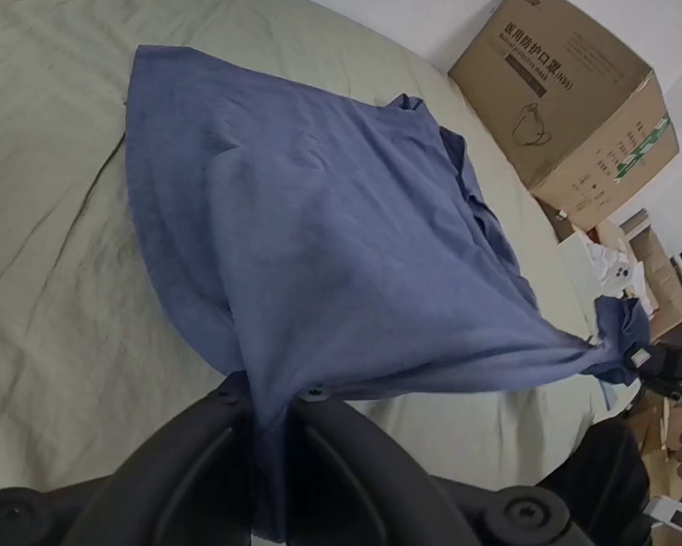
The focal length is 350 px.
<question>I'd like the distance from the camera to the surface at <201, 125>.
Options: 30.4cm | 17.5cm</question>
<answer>30.4cm</answer>
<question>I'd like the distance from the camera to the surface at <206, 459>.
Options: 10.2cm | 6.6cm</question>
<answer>6.6cm</answer>
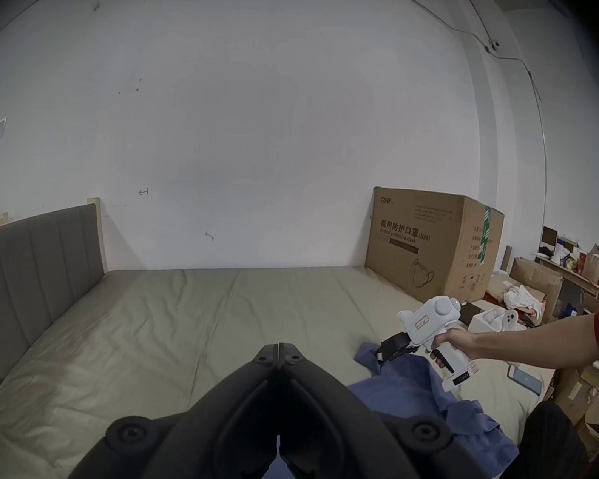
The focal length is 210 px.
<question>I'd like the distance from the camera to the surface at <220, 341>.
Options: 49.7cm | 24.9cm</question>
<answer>49.7cm</answer>
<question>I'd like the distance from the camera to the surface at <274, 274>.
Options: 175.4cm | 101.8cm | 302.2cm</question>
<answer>101.8cm</answer>
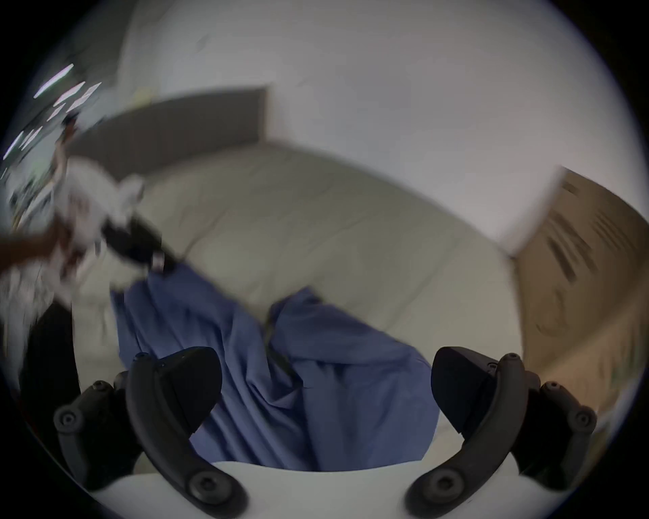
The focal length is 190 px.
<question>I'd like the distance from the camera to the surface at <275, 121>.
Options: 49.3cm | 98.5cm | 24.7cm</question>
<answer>98.5cm</answer>
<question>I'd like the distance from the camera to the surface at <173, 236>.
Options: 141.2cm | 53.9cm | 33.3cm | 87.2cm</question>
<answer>33.3cm</answer>
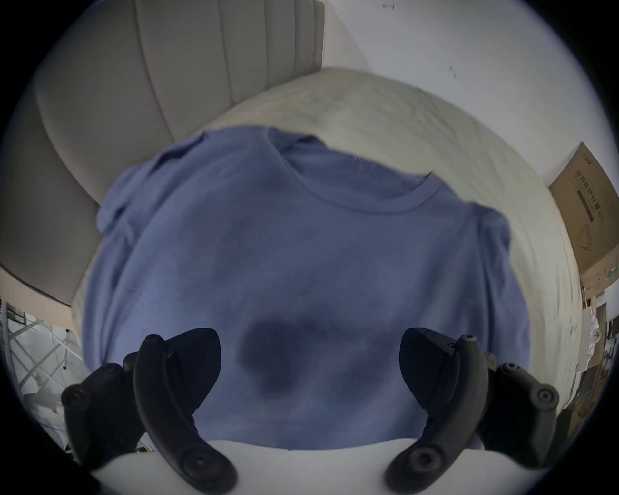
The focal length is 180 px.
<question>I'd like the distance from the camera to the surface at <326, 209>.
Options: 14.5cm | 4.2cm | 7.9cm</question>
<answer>14.5cm</answer>
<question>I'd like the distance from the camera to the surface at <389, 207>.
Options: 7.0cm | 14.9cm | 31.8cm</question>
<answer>14.9cm</answer>
